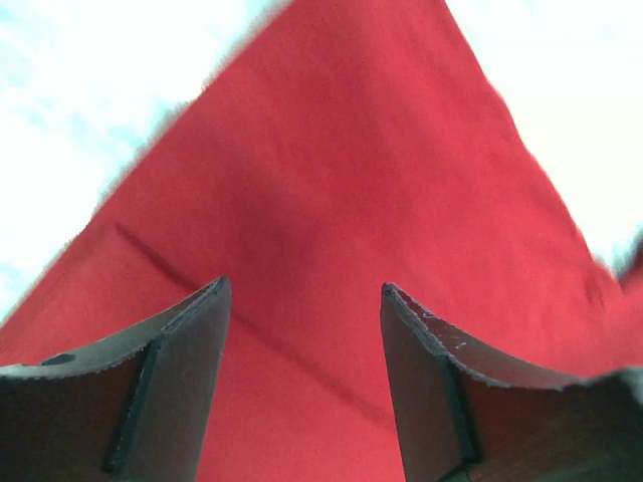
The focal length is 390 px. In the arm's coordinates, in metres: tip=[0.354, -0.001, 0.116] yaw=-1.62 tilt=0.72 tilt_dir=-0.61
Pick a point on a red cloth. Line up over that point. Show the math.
Red cloth: at (352, 160)
Where the gripper would land: (241, 229)
Offset right in the image ≈ 0.072 m
Offset up in the image ≈ 0.039 m
Image right, in the arm's axes = (cos(yaw), sin(yaw)) = (cos(-1.62), sin(-1.62)) = (-0.049, -0.999)
Image up, in the arm's axes = (-sin(yaw), cos(yaw)) = (0.999, -0.049)
Move = offset right × image right + offset up × image up = 0.072 × (-0.049, -0.999) + 0.039 × (0.999, -0.049) = (0.035, -0.074) m
New position = tip + move = (0.354, -0.001) + (0.035, -0.074) = (0.389, -0.075) m
Distance to move = √(0.035² + (-0.074)²) = 0.082 m
Lined up before the move (within 0.02 m)? 0.082 ≥ 0.02, so no
